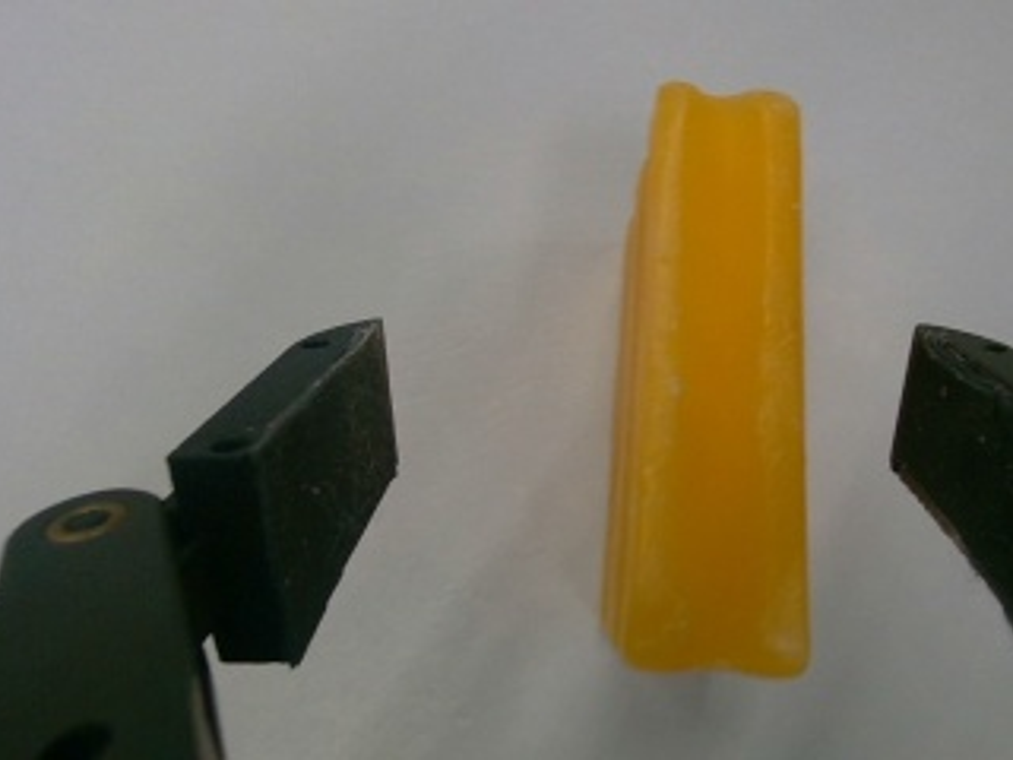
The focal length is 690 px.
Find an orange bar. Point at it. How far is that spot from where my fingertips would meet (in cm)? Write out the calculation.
Where the fingertips would meet: pixel (663, 392), depth ≈ 11.2 cm
Orange bar: pixel (707, 543), depth ≈ 11.9 cm
Forward = object depth − fingertip depth = 11.9 − 11.2 = 0.7 cm
Right of the fingertips ≈ 0.8 cm
Down from the fingertips ≈ 2.6 cm
Straight-line distance = √(forward² + right² + down²) = √(0.7² + 0.8² + 2.6²) = 2.8 cm
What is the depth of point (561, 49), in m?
0.218
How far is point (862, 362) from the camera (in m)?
0.196
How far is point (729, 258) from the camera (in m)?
0.132
